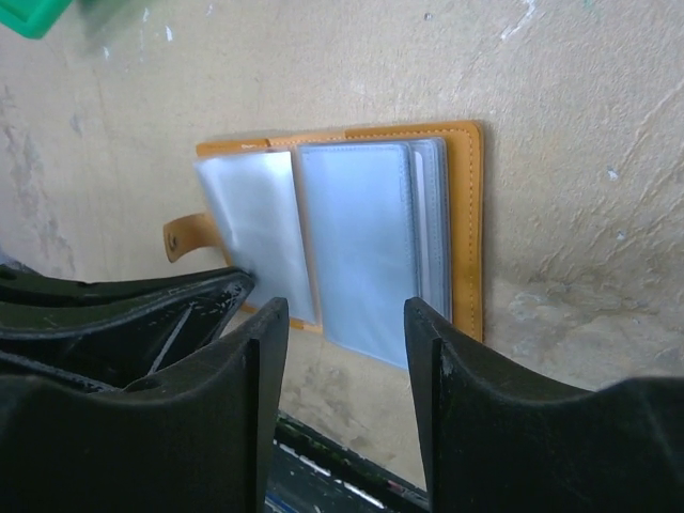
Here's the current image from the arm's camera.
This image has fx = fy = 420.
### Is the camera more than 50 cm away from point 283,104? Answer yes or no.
No

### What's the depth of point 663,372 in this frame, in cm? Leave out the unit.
13.6

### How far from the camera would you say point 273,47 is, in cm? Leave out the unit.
18.6

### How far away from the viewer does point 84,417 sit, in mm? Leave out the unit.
41

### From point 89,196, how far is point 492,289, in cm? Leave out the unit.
33.9

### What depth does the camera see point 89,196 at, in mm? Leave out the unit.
350

